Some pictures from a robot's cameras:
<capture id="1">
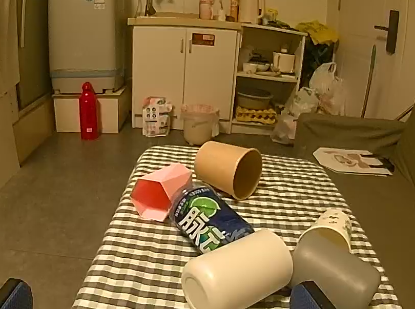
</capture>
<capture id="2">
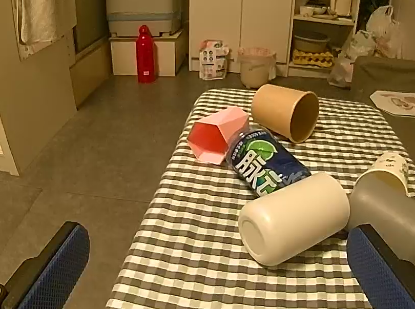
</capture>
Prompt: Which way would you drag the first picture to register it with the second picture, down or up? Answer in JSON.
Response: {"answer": "up"}

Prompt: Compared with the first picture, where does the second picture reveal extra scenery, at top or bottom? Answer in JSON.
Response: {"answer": "bottom"}

